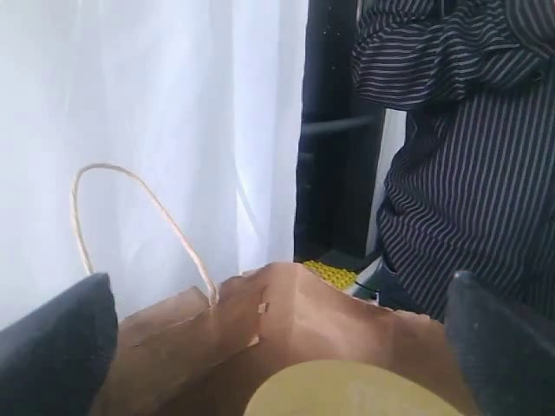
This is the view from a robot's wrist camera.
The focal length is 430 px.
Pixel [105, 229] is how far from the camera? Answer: 57.0 centimetres
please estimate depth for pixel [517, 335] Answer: 8.8 centimetres
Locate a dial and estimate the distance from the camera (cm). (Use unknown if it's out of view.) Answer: unknown
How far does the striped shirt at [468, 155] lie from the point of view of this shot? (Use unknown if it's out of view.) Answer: 56.4 centimetres
